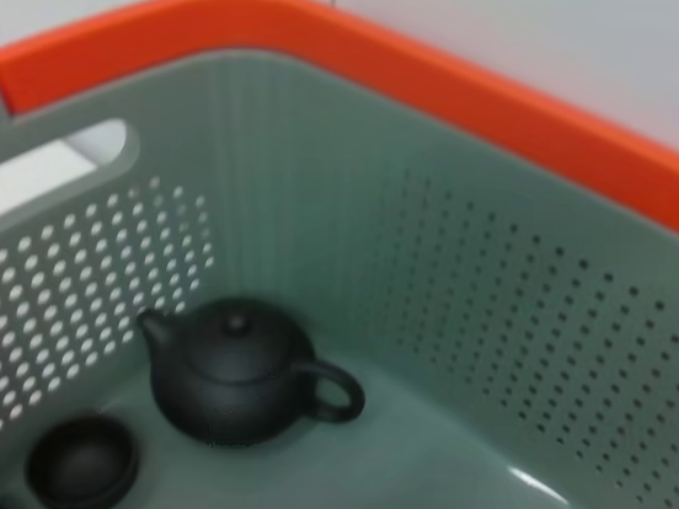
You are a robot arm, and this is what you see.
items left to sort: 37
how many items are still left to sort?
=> 37 items
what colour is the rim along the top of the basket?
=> the rim is a bright orange-red.
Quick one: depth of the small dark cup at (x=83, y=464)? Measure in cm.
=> I'd say 35.5 cm.
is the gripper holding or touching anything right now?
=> no gripper in view
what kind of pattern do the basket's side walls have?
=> they have rows of small round holes.
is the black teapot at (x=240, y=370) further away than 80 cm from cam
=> nope
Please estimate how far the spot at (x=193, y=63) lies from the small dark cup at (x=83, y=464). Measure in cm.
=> Close to 19.2 cm.
